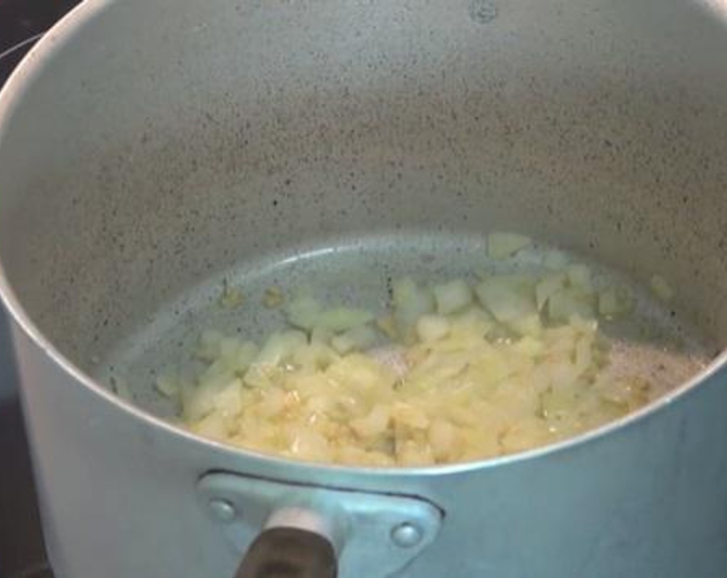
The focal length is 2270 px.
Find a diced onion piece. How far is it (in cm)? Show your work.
Pixel: (507, 297)
Opposite edges: (476, 289), (534, 304)
Span in pixels = √((534 - 476)² + (304 - 289)²) = 60 px
Real span ≈ 1.8 cm
Distance from the camera = focal length × real span / span in pixels = 2270 × 1.8 / 60 = 68.1 cm
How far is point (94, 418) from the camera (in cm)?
49.3
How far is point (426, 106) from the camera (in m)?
0.681
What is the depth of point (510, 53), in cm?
66.4
